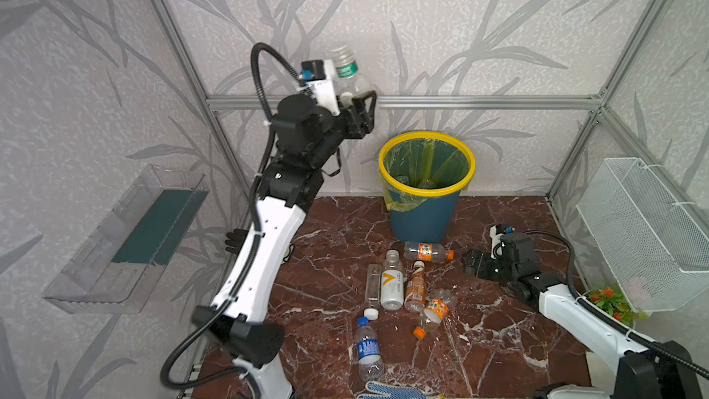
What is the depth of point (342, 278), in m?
1.013
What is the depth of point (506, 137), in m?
1.102
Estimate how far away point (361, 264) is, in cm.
103.5
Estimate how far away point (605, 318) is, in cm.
50.6
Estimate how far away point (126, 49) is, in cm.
70.1
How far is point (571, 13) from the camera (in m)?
0.818
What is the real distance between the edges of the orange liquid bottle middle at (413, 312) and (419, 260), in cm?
17.2
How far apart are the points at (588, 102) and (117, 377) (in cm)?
139.1
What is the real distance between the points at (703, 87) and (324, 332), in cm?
107.6
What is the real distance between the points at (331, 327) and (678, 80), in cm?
107.1
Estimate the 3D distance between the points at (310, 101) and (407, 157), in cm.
58.7
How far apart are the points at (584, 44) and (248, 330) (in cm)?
106.1
